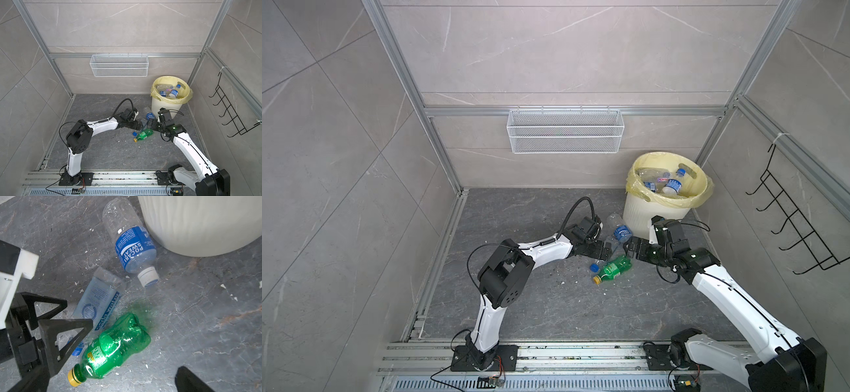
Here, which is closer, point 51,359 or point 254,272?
point 51,359

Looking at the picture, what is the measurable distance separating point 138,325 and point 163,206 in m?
0.152

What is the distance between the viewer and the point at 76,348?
23.7cm

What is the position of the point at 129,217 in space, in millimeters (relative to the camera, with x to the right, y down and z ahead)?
(-4, -123, 233)

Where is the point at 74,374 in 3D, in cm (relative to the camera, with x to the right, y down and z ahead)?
(-10.0, 13.4, 22.1)

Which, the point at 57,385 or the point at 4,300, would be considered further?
the point at 57,385

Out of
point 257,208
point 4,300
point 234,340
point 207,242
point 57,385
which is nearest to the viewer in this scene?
point 4,300

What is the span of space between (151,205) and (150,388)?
26.8cm

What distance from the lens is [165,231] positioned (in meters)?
0.209

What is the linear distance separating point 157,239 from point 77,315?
0.196m

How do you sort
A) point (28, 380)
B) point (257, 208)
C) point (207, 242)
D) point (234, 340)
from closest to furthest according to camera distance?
point (28, 380) → point (257, 208) → point (207, 242) → point (234, 340)

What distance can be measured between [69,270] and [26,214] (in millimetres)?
268

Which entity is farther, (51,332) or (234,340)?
(234,340)

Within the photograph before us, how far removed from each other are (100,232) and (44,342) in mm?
256

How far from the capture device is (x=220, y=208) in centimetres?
13.9

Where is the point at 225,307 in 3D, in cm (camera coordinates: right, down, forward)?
(14.6, 2.1, 23.4)

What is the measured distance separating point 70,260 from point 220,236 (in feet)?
0.962

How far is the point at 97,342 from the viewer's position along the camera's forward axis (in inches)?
8.32

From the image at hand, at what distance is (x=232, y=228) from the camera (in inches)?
6.67

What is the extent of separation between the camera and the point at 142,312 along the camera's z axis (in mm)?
259

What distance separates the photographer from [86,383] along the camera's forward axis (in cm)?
26.0

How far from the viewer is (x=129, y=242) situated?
0.218 meters

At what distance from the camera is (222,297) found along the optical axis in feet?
0.777
